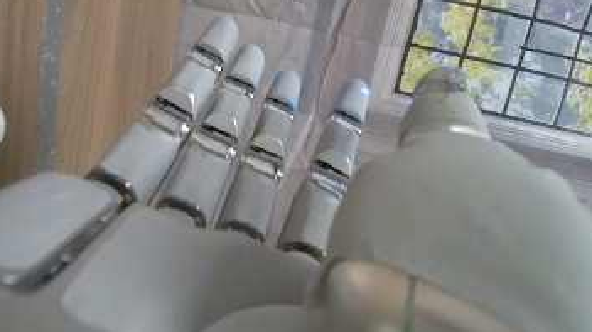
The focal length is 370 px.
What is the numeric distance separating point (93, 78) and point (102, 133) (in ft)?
0.171

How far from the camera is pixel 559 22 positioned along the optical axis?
1.563 feet

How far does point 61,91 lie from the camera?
24.4 centimetres

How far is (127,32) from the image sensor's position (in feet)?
1.067

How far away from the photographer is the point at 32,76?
21.3cm

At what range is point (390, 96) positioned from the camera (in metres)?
0.487

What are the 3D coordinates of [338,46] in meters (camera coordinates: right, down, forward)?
(0.051, -0.140, 0.472)

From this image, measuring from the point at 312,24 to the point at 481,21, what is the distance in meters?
0.201

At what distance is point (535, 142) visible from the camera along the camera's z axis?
1.672 feet

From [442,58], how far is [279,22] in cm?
20.6

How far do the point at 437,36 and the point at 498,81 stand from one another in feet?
0.303

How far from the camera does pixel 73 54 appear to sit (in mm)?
251

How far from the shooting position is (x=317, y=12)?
1.523ft

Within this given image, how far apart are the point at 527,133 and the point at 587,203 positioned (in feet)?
0.417

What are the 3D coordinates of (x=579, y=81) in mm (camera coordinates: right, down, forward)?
(346, -98, 497)

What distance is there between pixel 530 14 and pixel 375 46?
0.184 meters

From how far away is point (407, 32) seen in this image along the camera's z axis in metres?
0.469

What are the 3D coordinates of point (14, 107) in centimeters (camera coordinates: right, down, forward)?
(-16.5, -3.2, 20.3)
